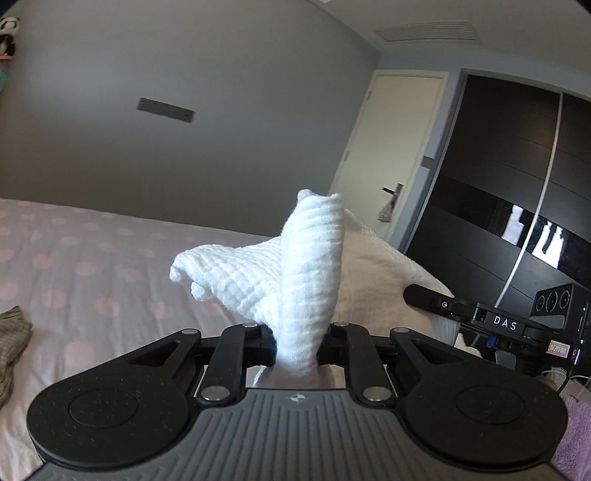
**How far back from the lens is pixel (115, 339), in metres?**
0.45 meters

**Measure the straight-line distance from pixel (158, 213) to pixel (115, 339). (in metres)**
1.53 meters

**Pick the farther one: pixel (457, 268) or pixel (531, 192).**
Pixel (457, 268)

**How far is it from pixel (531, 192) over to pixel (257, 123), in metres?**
2.01 meters

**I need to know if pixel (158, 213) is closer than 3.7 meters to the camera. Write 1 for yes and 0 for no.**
1

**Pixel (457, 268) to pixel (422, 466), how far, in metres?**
1.95 meters

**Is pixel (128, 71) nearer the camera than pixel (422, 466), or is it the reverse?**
Pixel (422, 466)

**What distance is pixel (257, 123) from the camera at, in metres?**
1.92 meters

